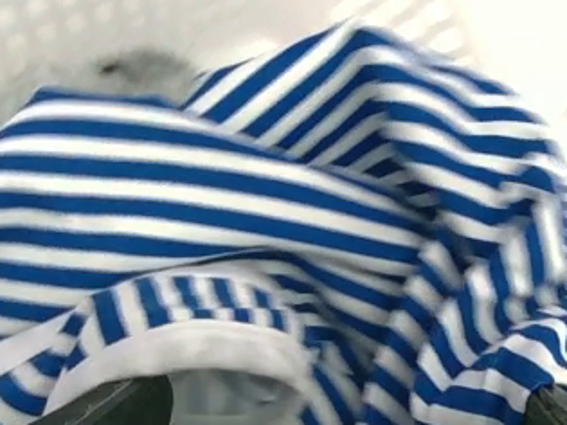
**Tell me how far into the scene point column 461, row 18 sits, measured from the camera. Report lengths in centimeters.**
23.3

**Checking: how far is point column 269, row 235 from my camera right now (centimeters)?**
17.5

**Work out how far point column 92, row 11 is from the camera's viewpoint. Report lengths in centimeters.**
25.6

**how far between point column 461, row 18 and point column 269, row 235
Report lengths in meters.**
0.108

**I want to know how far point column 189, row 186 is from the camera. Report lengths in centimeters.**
17.4

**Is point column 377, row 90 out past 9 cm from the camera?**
Yes

